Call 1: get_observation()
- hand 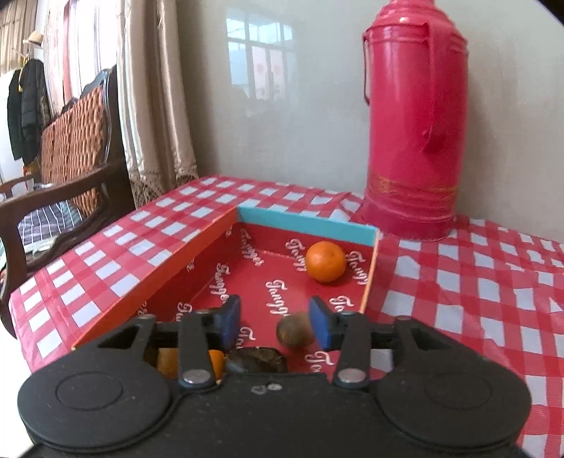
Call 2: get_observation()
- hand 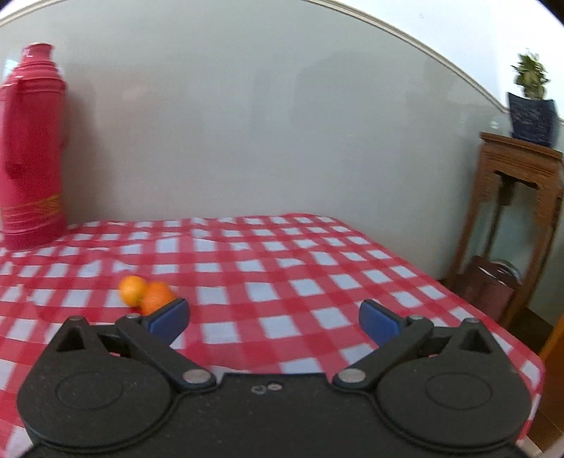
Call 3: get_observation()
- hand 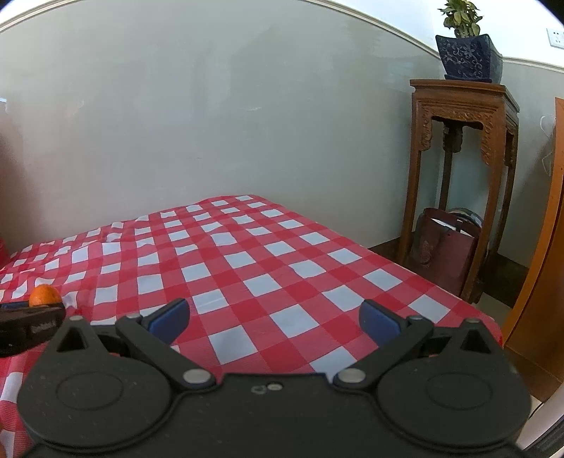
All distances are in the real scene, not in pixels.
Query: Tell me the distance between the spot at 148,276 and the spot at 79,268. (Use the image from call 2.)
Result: 10.8 cm.
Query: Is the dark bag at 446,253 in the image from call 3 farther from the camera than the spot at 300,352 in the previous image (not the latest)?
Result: Yes.
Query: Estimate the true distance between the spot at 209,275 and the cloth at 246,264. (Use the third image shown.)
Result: 4.6 cm.
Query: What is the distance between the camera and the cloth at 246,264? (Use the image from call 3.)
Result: 30.1 cm.
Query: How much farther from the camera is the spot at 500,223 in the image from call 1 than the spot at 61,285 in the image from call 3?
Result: 9.3 cm.
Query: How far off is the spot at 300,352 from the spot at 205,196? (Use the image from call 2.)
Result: 39.1 cm.
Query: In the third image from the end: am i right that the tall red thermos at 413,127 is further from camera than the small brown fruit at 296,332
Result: Yes.
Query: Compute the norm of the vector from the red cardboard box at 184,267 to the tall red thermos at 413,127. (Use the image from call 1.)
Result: 29.2 cm.
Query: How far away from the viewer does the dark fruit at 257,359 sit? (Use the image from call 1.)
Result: 15.8 cm.
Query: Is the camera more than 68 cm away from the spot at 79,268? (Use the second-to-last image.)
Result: No.
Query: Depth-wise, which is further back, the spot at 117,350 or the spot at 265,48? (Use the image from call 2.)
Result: The spot at 265,48.
